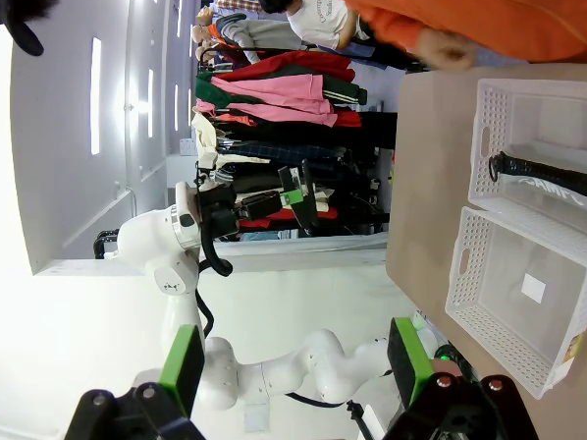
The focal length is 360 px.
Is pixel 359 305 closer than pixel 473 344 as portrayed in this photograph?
No

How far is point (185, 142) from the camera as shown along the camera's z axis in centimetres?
667.4

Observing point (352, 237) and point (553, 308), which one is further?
point (352, 237)

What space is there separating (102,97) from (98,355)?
8.124 feet

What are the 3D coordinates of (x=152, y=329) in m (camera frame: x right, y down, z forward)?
(-0.837, 0.648, 1.944)

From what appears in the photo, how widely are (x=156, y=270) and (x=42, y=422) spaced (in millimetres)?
2744

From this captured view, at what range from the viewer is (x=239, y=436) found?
2.230m

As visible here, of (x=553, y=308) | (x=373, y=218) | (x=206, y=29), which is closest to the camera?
(x=553, y=308)

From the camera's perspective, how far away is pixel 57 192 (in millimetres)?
2196

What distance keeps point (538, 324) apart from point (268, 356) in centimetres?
199.6

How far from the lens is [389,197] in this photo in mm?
3071

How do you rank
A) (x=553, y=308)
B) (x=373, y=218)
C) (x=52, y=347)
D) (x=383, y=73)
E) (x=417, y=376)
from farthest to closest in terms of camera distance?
(x=383, y=73), (x=373, y=218), (x=52, y=347), (x=553, y=308), (x=417, y=376)

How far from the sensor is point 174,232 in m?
0.587

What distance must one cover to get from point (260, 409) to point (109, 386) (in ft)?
3.454

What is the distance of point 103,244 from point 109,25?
2442 mm

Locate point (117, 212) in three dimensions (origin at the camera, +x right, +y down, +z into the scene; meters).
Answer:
(-1.956, -0.088, 3.643)

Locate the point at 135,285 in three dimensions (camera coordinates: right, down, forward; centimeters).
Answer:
(-89.0, 36.6, 186.2)

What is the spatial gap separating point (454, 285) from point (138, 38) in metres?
5.043

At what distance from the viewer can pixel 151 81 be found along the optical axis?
5.110 metres

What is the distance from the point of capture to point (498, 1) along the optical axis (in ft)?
1.069

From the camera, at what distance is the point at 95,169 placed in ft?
9.797

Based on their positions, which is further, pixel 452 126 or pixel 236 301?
pixel 236 301

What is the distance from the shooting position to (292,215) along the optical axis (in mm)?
2250
